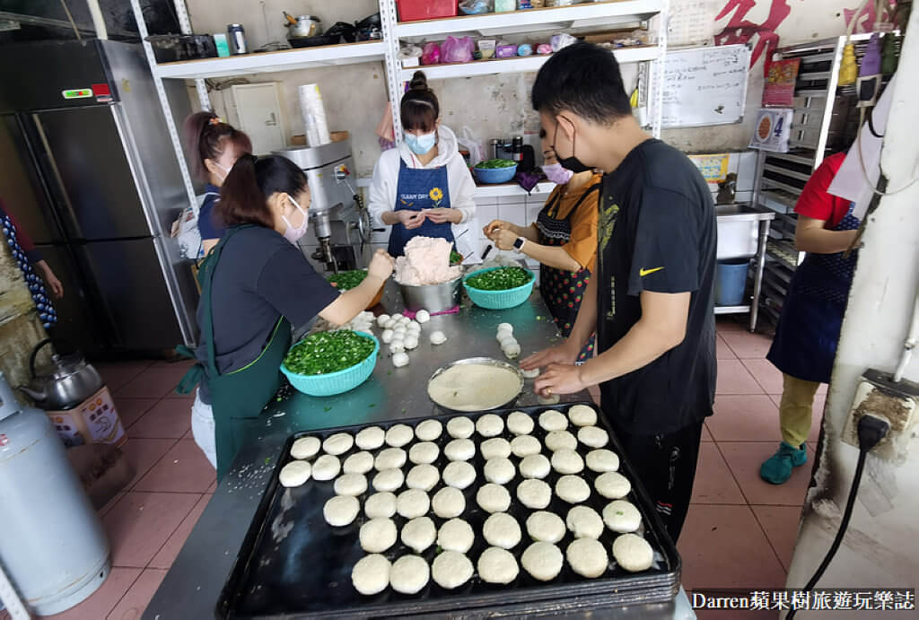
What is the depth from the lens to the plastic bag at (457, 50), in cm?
340.8
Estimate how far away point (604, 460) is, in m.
1.218
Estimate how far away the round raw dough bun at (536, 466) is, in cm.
122.7
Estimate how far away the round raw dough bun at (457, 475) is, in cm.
123.3
